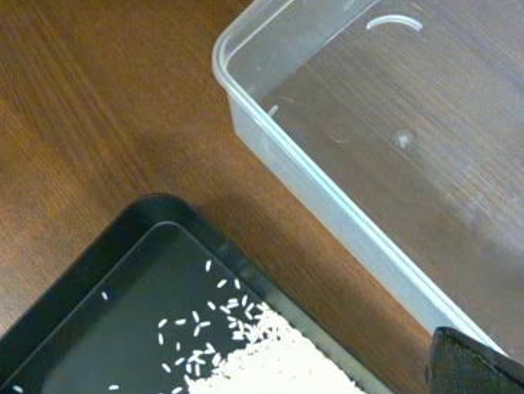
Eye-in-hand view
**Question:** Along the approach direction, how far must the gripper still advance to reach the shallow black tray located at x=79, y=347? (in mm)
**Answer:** 145

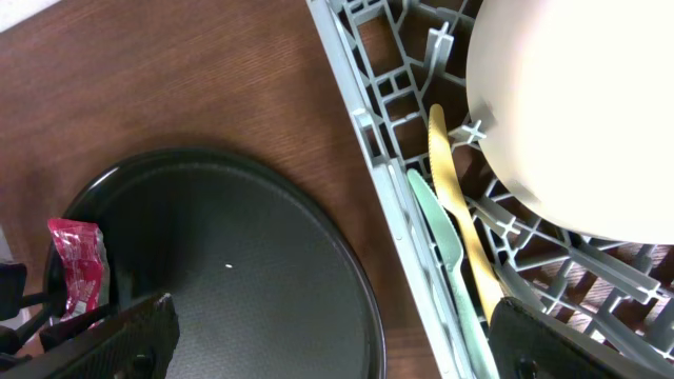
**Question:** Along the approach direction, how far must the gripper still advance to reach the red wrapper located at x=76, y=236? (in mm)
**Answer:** 220

